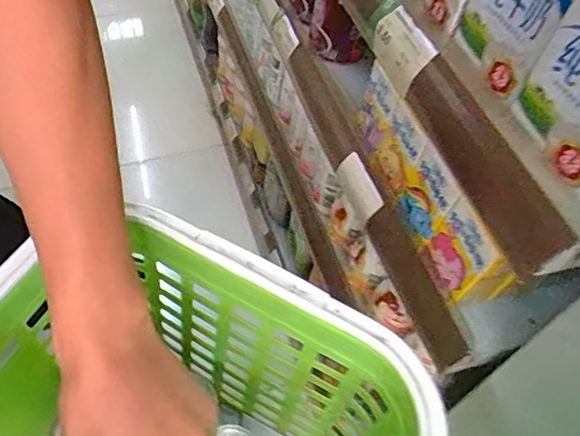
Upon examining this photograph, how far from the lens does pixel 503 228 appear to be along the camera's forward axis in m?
0.302

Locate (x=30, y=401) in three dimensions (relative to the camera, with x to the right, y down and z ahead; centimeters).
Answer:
(-20.4, 14.4, 42.1)

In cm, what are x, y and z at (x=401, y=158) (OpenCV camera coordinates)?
(9.0, -4.9, 43.9)

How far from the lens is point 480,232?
366 mm

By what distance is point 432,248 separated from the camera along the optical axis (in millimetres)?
424

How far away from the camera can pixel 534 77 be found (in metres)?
0.289

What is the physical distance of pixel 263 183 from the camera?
1.044 metres

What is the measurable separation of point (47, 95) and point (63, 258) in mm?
89

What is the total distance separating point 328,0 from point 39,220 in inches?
14.72

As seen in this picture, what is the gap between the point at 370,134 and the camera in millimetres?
482

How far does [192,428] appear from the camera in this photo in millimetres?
314

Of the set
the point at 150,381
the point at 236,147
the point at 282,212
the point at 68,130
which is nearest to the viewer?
the point at 68,130

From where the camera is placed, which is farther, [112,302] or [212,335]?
[212,335]

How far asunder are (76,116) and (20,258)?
108mm

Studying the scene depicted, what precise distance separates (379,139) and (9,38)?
307mm

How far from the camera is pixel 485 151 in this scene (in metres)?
0.316

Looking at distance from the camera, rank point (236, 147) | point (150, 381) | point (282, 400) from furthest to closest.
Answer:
point (236, 147)
point (282, 400)
point (150, 381)

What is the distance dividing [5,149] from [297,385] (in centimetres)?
28.2

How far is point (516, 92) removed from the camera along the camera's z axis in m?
0.303

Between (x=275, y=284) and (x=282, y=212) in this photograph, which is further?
(x=282, y=212)

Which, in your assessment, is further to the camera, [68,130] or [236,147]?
[236,147]

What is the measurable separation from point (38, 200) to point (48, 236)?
21 millimetres

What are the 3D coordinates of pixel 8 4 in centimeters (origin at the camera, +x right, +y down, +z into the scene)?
(-14.0, -10.6, 25.1)
